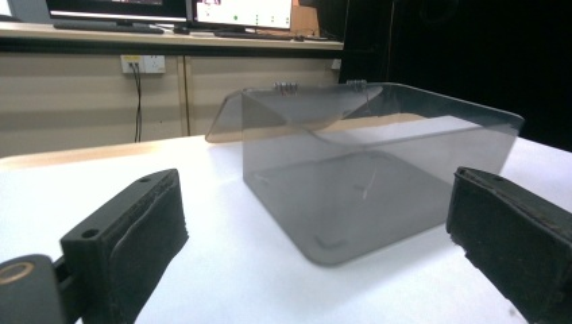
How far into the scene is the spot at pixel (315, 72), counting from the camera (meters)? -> 1.754 metres, roughly.
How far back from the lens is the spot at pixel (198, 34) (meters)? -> 1.515 metres.
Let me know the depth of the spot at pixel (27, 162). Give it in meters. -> Close to 0.363 metres.
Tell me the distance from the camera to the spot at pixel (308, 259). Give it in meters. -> 0.222 metres, roughly.
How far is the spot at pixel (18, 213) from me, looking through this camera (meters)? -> About 0.244 metres from the camera.
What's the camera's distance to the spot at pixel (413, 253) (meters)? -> Approximately 0.237 metres.
